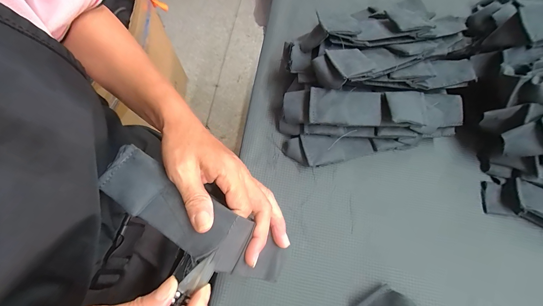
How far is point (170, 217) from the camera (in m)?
0.195
